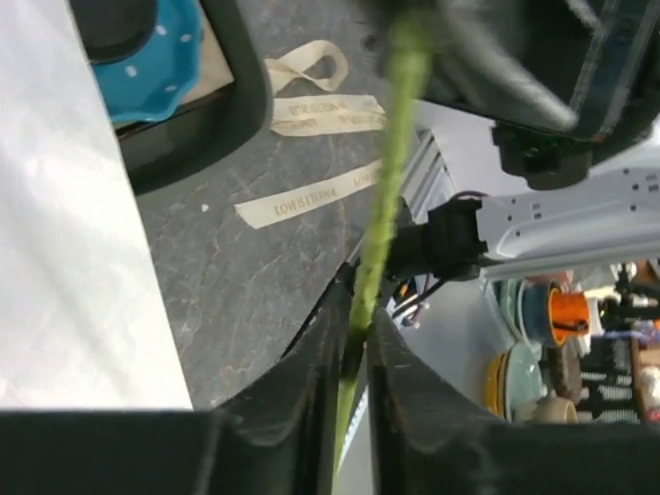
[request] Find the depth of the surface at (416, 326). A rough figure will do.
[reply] 0.70 metres
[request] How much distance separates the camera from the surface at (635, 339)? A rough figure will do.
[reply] 3.17 metres
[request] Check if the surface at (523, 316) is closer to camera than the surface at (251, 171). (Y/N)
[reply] N
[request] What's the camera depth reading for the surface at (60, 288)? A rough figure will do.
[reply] 0.28 metres
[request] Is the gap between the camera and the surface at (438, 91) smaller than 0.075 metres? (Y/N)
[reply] N
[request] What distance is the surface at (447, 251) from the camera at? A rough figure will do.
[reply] 0.57 metres
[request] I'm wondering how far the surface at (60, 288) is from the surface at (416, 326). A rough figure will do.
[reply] 0.51 metres
